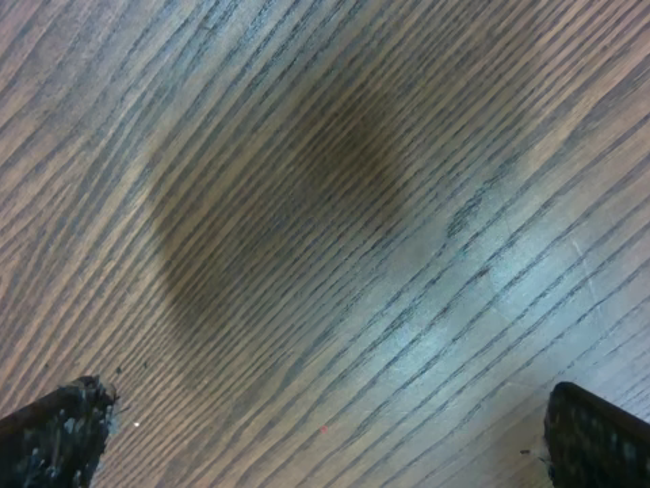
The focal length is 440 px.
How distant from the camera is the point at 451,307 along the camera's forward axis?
15.4cm

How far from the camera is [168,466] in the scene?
0.182m

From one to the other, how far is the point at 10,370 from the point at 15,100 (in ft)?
0.325

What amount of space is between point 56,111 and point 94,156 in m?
0.016

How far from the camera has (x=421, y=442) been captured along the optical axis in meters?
0.178

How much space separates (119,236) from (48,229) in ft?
0.075

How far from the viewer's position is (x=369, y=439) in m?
0.177

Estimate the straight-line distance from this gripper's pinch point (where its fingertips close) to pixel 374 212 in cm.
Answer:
6.5

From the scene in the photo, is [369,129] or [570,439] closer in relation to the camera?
[570,439]

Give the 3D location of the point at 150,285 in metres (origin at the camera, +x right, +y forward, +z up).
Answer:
(-0.059, 0.151, -0.014)

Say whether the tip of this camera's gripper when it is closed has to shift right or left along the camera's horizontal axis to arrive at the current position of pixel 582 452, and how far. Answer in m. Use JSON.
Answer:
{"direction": "right", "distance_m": 0.046}

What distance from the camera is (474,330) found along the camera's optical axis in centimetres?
15.7

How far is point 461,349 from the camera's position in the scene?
0.526 ft

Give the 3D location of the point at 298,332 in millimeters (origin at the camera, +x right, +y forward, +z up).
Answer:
(-9, 158, -32)

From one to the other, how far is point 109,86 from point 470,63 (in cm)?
10.4

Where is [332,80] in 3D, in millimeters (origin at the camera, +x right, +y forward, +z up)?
(2, 126, 47)

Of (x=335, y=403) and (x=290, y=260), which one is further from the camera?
(x=335, y=403)

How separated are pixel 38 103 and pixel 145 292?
66mm

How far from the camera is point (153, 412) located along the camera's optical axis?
6.75 inches

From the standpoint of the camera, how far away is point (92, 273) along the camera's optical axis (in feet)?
0.489

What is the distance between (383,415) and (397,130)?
109 mm

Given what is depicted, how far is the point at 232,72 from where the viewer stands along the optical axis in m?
0.125

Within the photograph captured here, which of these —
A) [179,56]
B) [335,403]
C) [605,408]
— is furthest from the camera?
[335,403]

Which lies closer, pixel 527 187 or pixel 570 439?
pixel 570 439

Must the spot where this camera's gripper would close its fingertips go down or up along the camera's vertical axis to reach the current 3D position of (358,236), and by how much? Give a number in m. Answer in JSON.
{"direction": "up", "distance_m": 0.037}

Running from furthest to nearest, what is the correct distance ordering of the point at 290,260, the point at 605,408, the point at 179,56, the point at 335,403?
the point at 335,403, the point at 290,260, the point at 179,56, the point at 605,408

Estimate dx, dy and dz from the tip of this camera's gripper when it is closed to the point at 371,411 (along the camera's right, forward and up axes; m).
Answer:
(0.016, 0.077, -0.031)
